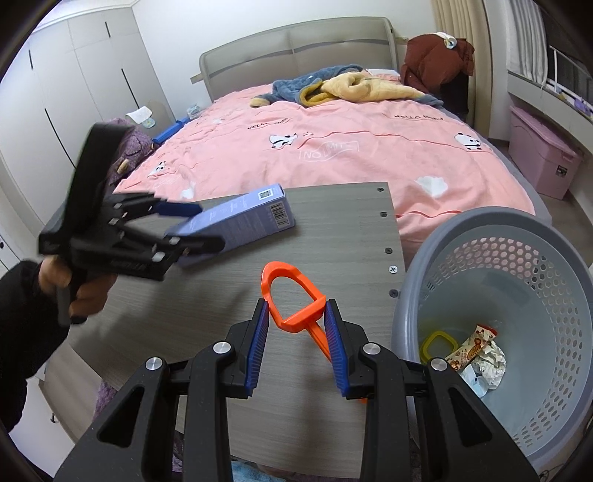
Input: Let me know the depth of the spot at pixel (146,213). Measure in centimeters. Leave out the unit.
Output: 20.2
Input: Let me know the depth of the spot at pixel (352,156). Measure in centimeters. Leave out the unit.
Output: 43.2
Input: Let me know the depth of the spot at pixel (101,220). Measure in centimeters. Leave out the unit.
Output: 13.7
